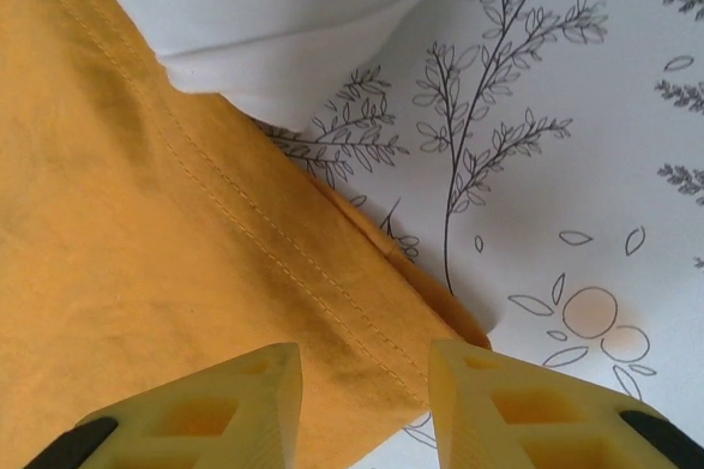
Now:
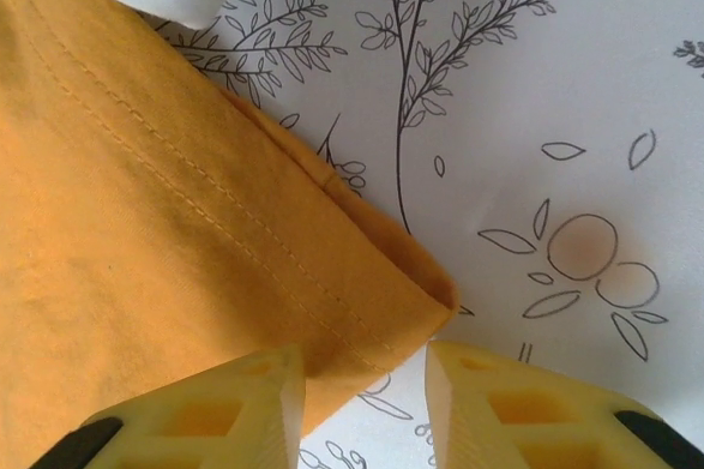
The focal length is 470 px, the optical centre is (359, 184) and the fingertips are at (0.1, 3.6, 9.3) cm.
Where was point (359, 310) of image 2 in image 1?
[407, 350]
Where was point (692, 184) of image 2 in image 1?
[673, 268]
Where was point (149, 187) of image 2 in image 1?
[248, 250]
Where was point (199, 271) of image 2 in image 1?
[282, 320]
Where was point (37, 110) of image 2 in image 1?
[160, 185]
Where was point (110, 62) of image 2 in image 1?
[226, 152]
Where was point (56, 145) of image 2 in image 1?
[173, 213]
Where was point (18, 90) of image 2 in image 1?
[144, 167]
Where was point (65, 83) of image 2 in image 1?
[188, 166]
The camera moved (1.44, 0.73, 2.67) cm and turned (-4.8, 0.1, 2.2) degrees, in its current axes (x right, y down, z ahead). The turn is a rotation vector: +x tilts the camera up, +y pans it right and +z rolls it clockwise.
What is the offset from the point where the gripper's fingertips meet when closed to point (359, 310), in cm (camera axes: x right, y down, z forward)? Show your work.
Match in image 1: (407, 350)
Lens distortion: small
Corrected for the turn = (407, 350) rotated by (4.8, -0.1, -2.2) degrees = (410, 305)
Shift in x = 410 - 359 = 51 px
Pixels from centre = 410 - 359 = 51 px
Depth = (focal length × move right - pixels from centre × move ahead) / shift = (470 × 1.44 - 51 × 2.67) / 51 = (676.8 - 136.17) / 51 = 540.63 / 51 = 10.6 cm
Right of the camera = (x - centre x) × depth / focal length = (359 - 359) × 10.6 / 470 = 0.0 cm
Down from the camera = (y - centre y) × depth / focal length = (310 - 184) × 10.6 / 470 = 2.8 cm
Offset = (right, down, depth) - fingertips = (0.0, 2.8, 10.6) - (0.1, 3.6, 9.3) = (-0.1, -0.8, 1.3) cm
Between the fingers? maybe
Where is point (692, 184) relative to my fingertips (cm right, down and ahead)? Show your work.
Match in image 1: (673, 268)
Lens distortion: small
Corrected for the turn = (673, 268) rotated by (4.8, -0.1, -2.2) degrees = (671, 216)
Shift in y = 216 - 184 = 32 px
Pixels from centre = 216 - 184 = 32 px
Depth = (focal length × move down - pixels from centre × move ahead) / shift = (470 × 0.73 - 32 × 2.67) / 32 = (343.1 - 85.44) / 32 = 257.66 / 32 = 8.1 cm
Right of the camera = (x - centre x) × depth / focal length = (692 - 359) × 8.1 / 470 = 5.7 cm
Down from the camera = (y - centre y) × depth / focal length = (184 - 184) × 8.1 / 470 = 0.0 cm
Offset = (right, down, depth) - fingertips = (5.7, 0.0, 8.1) - (0.1, 3.6, 9.3) = (5.6, -3.6, -1.2) cm
Between the fingers? no
